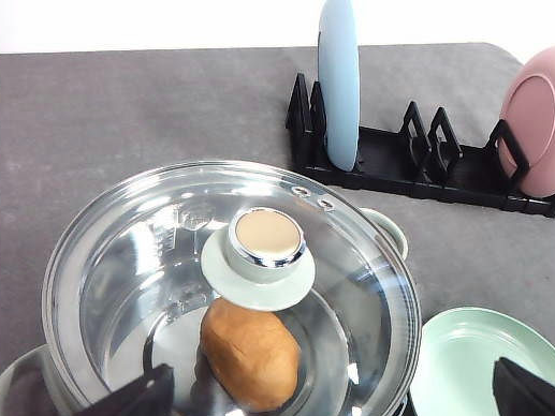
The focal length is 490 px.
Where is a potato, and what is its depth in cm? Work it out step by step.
Location: (252, 353)
Endpoints: (212, 304), (288, 398)
Size in the image = sqrt((288 - 212)^2 + (398 - 304)^2) = 121 px
Actual size: about 8.9 cm
Depth = focal length * actual size / size in the image = 490 * 8.9 / 121 = 36.0 cm
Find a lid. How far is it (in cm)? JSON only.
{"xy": [128, 294], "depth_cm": 37.1}
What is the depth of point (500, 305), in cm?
59.4
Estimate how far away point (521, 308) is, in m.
0.601
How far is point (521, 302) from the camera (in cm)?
60.7
